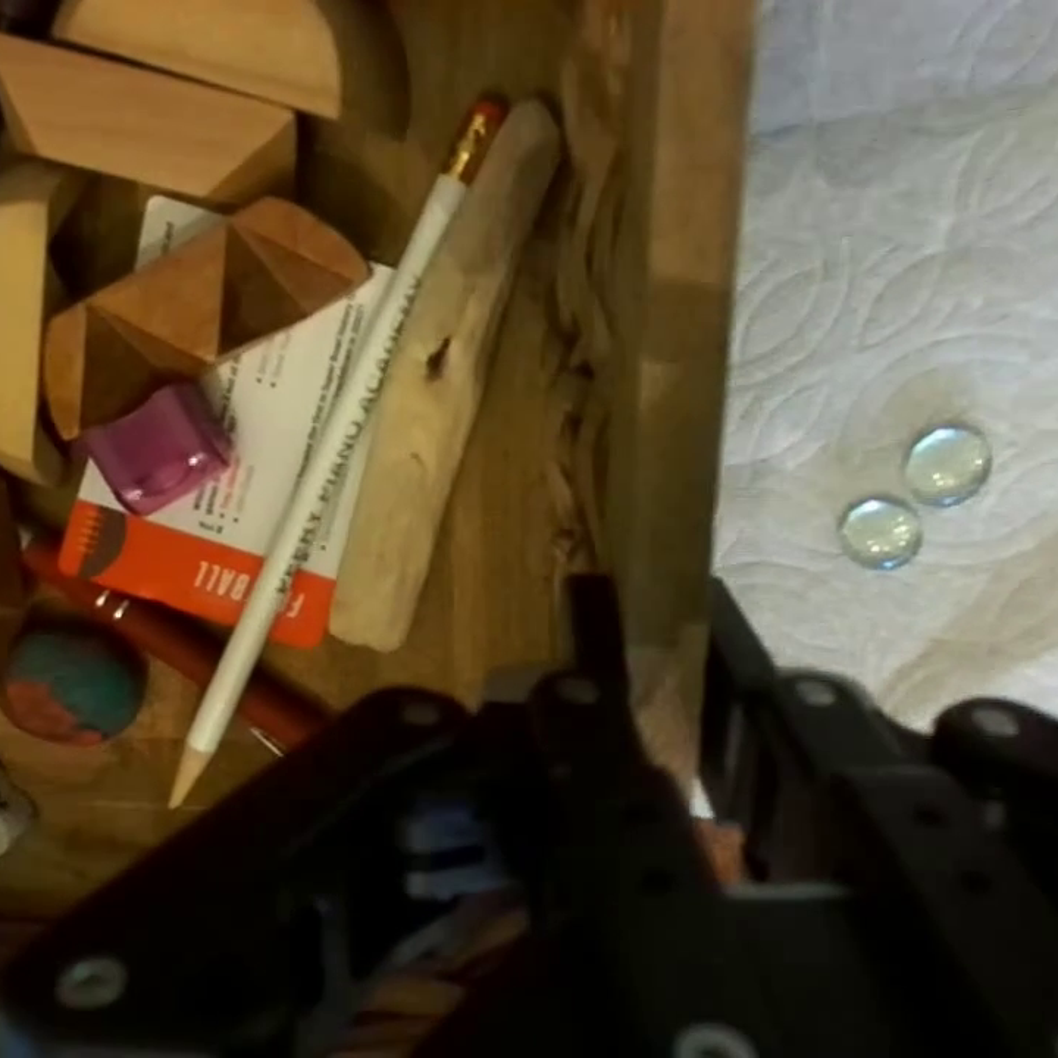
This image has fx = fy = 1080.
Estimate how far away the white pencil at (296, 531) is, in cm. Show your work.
Physical span ≈ 18.2 cm
Opposite edges: (175, 805), (488, 100)
Span in the image = √((488 - 175)² + (805 - 100)²) = 771 px
Distance from the camera = focal length × physical span / span in the image = 1080 × 18.2 / 771 = 25.5 cm
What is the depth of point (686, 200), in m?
0.135
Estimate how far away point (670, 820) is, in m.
0.096
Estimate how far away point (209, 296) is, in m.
0.214
